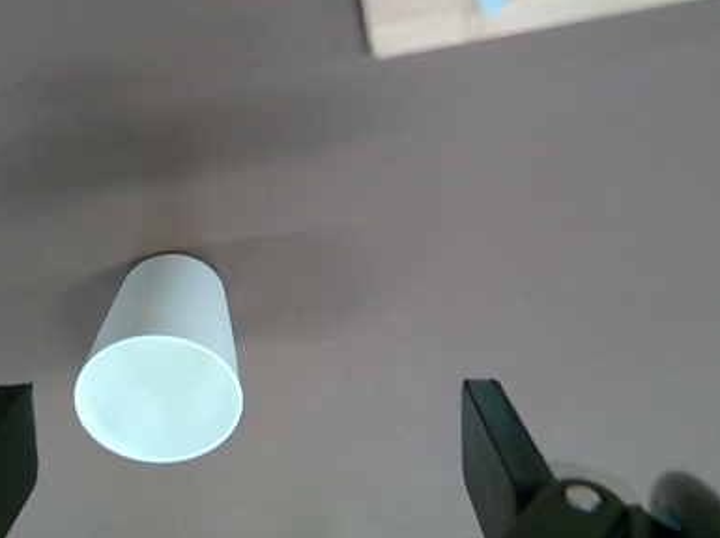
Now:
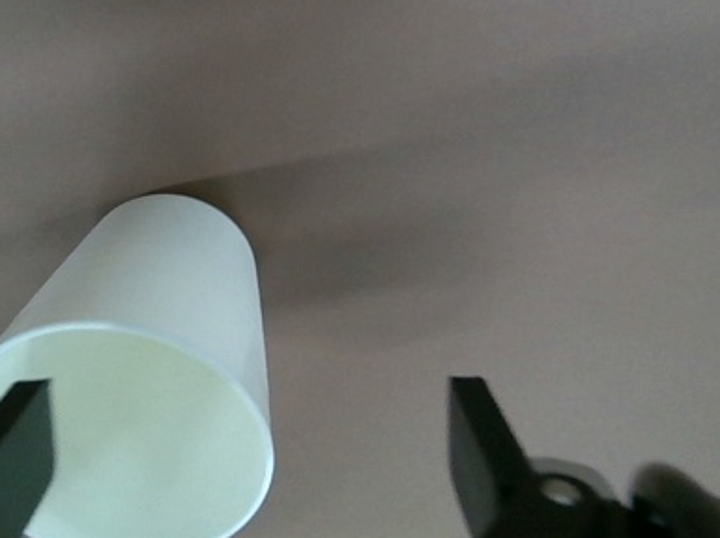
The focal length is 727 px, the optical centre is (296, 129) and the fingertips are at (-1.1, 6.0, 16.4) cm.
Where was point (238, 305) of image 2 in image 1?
[219, 323]
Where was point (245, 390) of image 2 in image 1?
[226, 363]
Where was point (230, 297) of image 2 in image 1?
[214, 312]
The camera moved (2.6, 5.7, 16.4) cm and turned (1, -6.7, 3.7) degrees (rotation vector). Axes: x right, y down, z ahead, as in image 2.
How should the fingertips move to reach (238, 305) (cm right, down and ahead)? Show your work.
Same point in image 1: (219, 323)
Lens distortion: small
Without the rotation = (219, 323) rotated by (-1, 6.7, -3.7) degrees = (317, 338)
Shift in x = 317 - 238 = 79 px
Pixels from centre = 317 - 296 = 21 px
Depth = (focal length · move right - pixels from centre · move ahead) / shift = (727 · 2.6 - 21 · 16.4) / 79 = (1890.2 - 344.4) / 79 = 1545.8 / 79 = 19.6 cm
Right of the camera = (x - centre x) · depth / focal length = (238 - 296) · 19.6 / 727 = -1.6 cm
Down from the camera = (y - centre y) · depth / focal length = (305 - 129) · 19.6 / 727 = 4.7 cm
Offset = (right, down, depth) - fingertips = (-1.6, 4.7, 19.6) - (-1.1, 6.0, 16.4) = (-0.5, -1.3, 3.2) cm
If I closed now, would that point be between the fingertips? no
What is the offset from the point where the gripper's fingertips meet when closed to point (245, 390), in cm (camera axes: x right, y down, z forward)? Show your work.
Same point in image 1: (226, 363)
Lens distortion: small
Without the rotation = (226, 363) rotated by (-1, 6.7, -3.7) degrees = (327, 378)
Shift in x = 327 - 245 = 82 px
Pixels from centre = 327 - 296 = 31 px
Depth = (focal length · move right - pixels from centre · move ahead) / shift = (727 · 2.6 - 31 · 16.4) / 82 = (1890.2 - 508.4) / 82 = 1381.8 / 82 = 16.9 cm
Right of the camera = (x - centre x) · depth / focal length = (245 - 296) · 16.9 / 727 = -1.2 cm
Down from the camera = (y - centre y) · depth / focal length = (390 - 129) · 16.9 / 727 = 6.1 cm
Offset = (right, down, depth) - fingertips = (-1.2, 6.1, 16.9) - (-1.1, 6.0, 16.4) = (-0.1, 0.1, 0.5) cm
If I closed now, would that point be between the fingertips? yes
